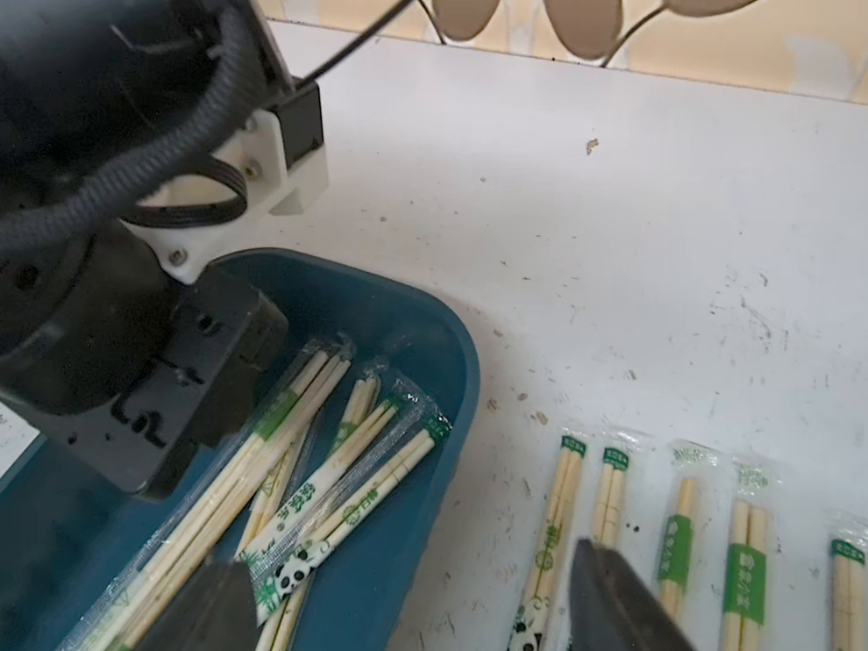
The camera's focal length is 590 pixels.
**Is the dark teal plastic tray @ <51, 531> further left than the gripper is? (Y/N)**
Y

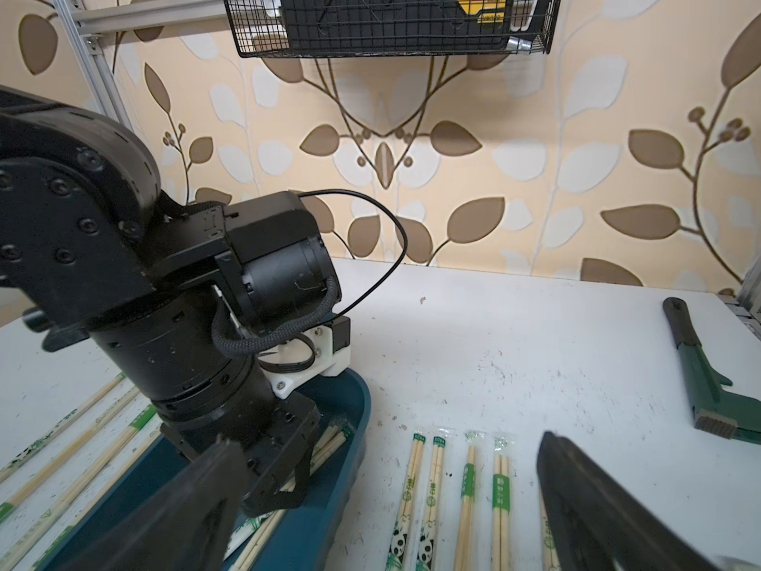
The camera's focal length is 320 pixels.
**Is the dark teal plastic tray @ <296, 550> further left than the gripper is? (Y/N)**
Y

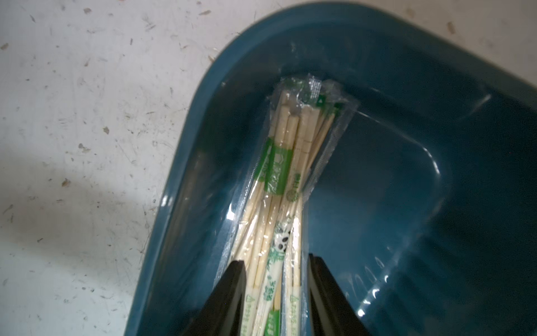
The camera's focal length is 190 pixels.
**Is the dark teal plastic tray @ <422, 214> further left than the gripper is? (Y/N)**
N

